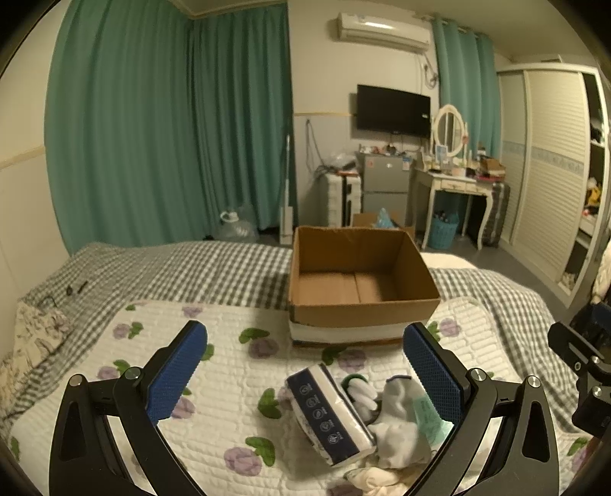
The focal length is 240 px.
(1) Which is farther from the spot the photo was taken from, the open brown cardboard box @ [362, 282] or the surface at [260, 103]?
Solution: surface at [260, 103]
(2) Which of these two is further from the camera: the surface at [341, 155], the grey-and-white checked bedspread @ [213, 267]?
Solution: surface at [341, 155]
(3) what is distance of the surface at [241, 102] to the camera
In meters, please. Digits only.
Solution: 1.75
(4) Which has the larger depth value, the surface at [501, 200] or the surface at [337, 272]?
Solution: surface at [501, 200]
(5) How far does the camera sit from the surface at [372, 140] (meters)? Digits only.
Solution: 1.88
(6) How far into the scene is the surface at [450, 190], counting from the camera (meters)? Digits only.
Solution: 1.66
